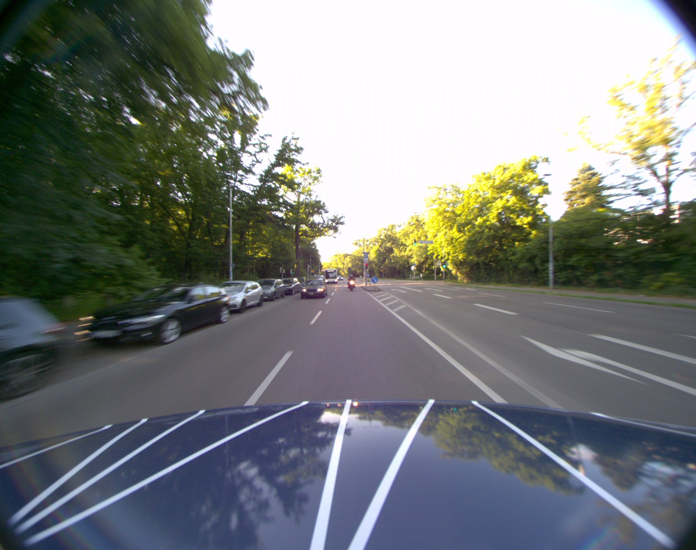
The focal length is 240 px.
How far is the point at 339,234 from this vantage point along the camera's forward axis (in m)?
39.0

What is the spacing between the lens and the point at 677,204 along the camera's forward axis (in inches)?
547

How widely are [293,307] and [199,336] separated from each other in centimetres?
649

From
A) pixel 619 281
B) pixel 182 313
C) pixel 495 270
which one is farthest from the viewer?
pixel 495 270

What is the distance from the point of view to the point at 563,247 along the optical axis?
17168mm

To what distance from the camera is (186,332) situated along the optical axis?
7.04 m

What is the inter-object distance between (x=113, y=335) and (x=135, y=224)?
1747 centimetres

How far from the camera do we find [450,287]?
77.7 feet

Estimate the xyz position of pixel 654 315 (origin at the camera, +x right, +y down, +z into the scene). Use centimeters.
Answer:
(962, 120, 770)

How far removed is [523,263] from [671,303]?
12739mm

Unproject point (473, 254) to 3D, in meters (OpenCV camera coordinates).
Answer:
(16.49, -3.11, 32.36)

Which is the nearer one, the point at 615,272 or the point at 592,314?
the point at 592,314

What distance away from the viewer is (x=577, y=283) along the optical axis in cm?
1712

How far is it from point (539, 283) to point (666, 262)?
23.0ft

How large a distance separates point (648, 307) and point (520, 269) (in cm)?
1467

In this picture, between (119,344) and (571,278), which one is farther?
(571,278)

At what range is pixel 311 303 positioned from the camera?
1538 cm

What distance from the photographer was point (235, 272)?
2319cm

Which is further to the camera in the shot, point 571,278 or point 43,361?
point 571,278

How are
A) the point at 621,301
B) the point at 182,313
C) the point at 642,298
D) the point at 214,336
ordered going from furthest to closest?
the point at 642,298, the point at 621,301, the point at 214,336, the point at 182,313

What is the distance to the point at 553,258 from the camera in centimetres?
1809

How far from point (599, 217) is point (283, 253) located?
4393 centimetres

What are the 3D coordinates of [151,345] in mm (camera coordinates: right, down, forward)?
(-4463, 1519, 5507)
